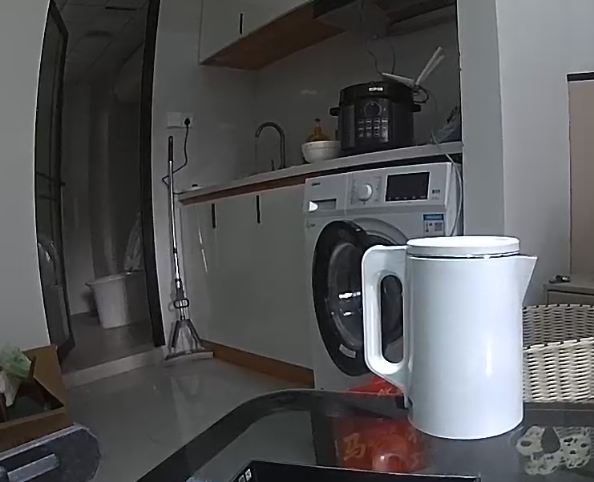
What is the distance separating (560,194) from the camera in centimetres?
149.1

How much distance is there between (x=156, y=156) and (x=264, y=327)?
1.180m

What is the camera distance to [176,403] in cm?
196.8

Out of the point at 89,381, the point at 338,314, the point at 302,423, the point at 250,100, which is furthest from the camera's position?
the point at 250,100

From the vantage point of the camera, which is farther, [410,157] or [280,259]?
[280,259]

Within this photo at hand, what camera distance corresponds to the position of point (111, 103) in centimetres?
350.7

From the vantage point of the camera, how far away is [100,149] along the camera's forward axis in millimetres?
3579

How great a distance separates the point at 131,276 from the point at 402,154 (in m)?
2.769

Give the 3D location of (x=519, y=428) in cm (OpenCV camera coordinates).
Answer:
(25.7, 21.8, 50.4)

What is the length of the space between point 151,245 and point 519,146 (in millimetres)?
2001

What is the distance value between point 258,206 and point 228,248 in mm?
347

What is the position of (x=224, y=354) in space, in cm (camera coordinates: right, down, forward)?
(-39.0, 57.4, 253.0)

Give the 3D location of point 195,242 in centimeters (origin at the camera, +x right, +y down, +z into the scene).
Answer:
(-55.9, -1.0, 266.7)

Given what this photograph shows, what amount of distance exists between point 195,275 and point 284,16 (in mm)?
1411

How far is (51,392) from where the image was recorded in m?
1.393

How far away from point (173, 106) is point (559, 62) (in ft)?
6.661

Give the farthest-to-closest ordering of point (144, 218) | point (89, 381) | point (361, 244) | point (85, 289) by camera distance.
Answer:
point (85, 289), point (144, 218), point (89, 381), point (361, 244)

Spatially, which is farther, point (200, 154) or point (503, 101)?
point (200, 154)

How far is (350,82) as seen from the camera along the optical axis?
2.378m

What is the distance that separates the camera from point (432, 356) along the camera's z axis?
527mm

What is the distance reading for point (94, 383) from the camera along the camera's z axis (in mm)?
2357

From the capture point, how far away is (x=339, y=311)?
1620 mm

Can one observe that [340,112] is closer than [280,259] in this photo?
Yes
